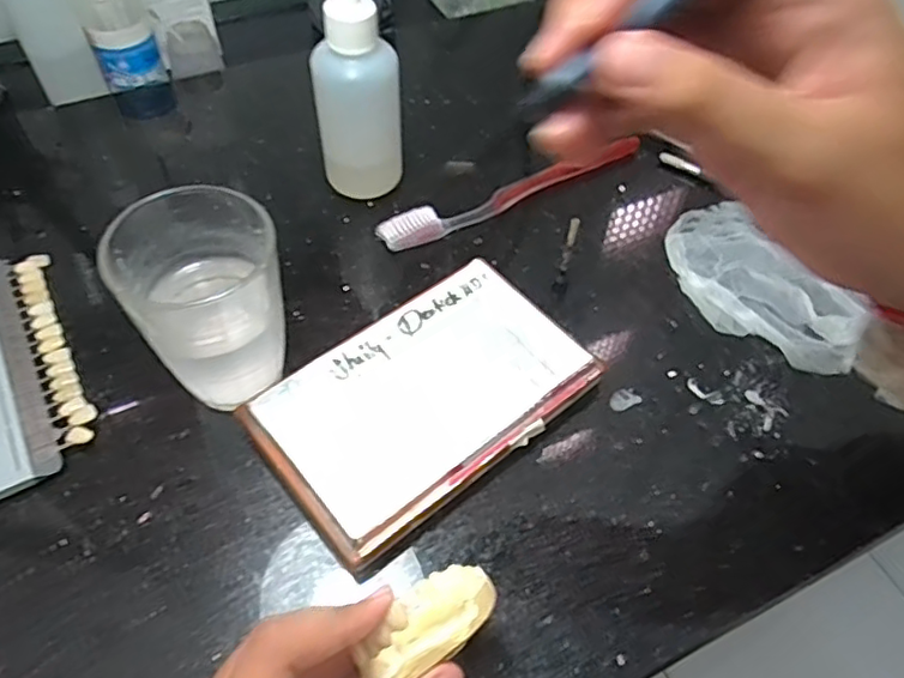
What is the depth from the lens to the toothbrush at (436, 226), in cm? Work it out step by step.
Edges: (377, 236), (637, 149)
Real size across the view ~ 16.9 cm
Apparent size = sqrt((637 - 377)**2 + (236 - 149)**2) = 274 px
Focal length ~ 690 px
Distance = focal length * real size / apparent size = 690 * 16.9 / 274 = 42.6 cm
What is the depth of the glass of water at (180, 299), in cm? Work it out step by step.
Edges: (213, 185), (213, 409)
Real size across the view ~ 10.3 cm
Apparent size = 409 - 185 = 224 px
Distance = focal length * real size / apparent size = 690 * 10.3 / 224 = 31.7 cm
